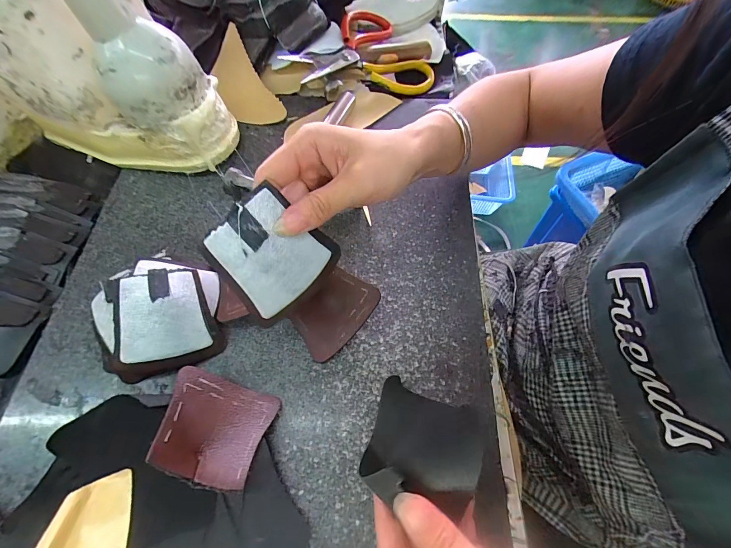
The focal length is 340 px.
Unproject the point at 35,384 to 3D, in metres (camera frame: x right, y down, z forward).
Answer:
(-0.280, 0.094, 0.289)

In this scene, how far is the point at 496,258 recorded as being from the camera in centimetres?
45.7

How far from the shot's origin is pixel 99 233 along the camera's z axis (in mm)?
356

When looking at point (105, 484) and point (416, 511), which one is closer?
point (416, 511)

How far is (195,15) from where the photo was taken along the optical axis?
1.418ft

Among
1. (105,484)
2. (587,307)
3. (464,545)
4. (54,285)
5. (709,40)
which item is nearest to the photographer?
(464,545)

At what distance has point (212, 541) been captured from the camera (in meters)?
0.222

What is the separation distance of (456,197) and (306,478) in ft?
1.006

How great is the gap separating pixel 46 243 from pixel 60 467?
0.794 ft

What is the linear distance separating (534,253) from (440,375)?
0.292 m

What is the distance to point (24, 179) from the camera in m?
0.375

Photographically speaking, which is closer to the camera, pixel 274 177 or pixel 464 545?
pixel 464 545

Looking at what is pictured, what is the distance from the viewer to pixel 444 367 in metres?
0.293

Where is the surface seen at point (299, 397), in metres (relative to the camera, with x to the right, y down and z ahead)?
(-0.054, 0.102, 0.283)

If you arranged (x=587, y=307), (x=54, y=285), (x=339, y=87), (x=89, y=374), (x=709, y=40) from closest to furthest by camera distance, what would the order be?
1. (x=709, y=40)
2. (x=587, y=307)
3. (x=89, y=374)
4. (x=54, y=285)
5. (x=339, y=87)

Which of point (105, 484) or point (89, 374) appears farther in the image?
point (89, 374)

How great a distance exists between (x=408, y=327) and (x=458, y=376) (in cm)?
5.9

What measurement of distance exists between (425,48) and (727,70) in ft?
1.292

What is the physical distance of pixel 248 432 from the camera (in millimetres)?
254

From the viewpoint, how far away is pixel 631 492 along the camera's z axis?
0.836ft

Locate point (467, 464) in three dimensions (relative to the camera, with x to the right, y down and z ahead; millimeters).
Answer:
(64, 120, 215)

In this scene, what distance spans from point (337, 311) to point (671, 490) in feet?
0.831

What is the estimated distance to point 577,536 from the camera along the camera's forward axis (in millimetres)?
326
